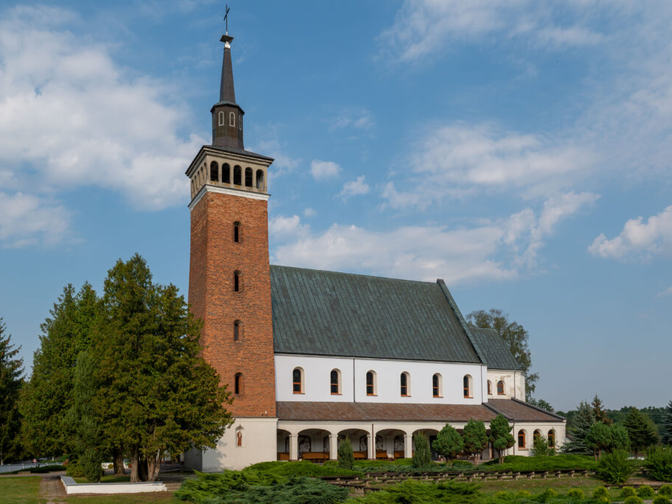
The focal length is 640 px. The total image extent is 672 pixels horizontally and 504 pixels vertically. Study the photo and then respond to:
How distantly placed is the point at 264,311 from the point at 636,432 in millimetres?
26850

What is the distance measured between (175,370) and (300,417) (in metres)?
10.9

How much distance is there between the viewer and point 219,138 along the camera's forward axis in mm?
38875

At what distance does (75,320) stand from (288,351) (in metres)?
12.2

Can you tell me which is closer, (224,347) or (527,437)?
(224,347)

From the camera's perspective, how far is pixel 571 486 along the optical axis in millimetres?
27174

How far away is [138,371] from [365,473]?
34.1 ft

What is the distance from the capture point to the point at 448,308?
48291 mm

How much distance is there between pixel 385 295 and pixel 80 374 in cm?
2351

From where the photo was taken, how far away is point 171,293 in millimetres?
28693

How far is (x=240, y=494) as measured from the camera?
18.9 metres

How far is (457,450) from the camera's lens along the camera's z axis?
33937 millimetres

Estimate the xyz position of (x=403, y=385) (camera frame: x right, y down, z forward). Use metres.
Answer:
(4.53, 8.93, 42.68)

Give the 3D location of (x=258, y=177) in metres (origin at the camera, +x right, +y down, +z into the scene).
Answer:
(-4.72, -4.55, 38.70)

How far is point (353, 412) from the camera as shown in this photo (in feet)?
125

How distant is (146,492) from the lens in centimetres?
2451

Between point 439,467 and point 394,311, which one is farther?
point 394,311

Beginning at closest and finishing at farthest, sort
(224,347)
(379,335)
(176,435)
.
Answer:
(176,435) < (224,347) < (379,335)

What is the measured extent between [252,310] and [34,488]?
1415 centimetres

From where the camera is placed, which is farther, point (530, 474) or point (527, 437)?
point (527, 437)

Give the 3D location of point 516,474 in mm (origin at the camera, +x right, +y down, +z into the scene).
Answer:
(8334, 10234, 29456)

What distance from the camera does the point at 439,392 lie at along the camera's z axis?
144 ft

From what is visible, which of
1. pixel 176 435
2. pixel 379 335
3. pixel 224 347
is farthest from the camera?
pixel 379 335
